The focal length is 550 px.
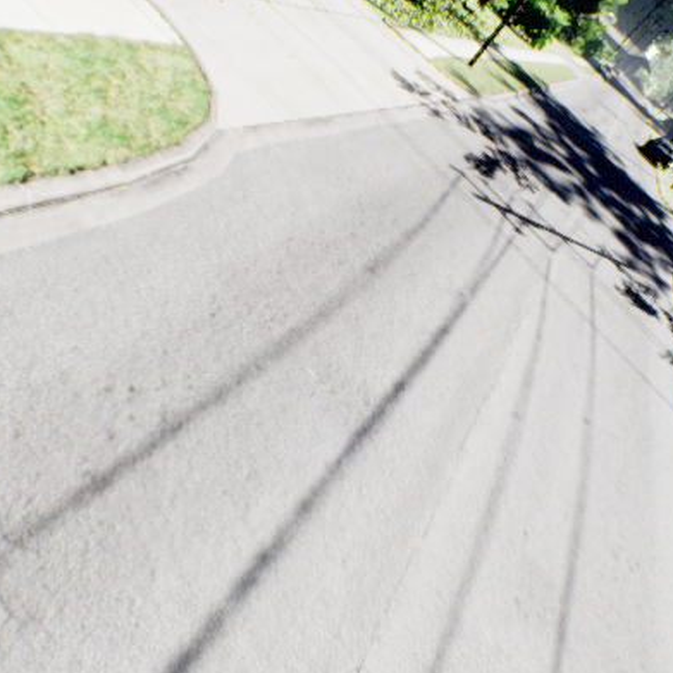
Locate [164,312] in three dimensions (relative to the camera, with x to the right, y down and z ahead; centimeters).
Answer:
(-146, -23, 496)

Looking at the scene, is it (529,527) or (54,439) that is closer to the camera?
(54,439)

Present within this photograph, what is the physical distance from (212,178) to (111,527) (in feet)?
13.4

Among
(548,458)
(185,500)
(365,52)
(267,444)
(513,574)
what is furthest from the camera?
(365,52)

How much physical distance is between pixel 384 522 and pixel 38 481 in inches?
105

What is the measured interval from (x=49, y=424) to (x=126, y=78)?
448 centimetres

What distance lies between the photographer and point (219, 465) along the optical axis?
4.37 meters

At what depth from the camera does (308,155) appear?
811cm

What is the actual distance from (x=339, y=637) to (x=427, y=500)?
5.29 feet

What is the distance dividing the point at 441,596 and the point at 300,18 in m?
11.6

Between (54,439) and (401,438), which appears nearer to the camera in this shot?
(54,439)

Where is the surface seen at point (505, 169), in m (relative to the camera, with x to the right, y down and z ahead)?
(4.46, -4.41, 13.81)

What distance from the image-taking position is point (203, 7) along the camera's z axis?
9123 millimetres

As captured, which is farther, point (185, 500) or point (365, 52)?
point (365, 52)

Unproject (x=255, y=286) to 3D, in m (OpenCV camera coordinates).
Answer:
(-0.81, -0.54, 5.79)

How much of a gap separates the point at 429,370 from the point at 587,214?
12.5 meters

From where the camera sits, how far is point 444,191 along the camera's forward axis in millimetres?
10383

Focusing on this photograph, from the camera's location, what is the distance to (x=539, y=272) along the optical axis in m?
10.7

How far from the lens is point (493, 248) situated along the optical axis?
10.1m

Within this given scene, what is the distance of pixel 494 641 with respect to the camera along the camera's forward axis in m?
4.79

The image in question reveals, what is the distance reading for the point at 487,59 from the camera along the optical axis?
2239 cm

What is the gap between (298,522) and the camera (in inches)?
175

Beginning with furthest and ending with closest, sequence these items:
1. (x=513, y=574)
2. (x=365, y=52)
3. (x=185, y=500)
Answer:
(x=365, y=52) → (x=513, y=574) → (x=185, y=500)
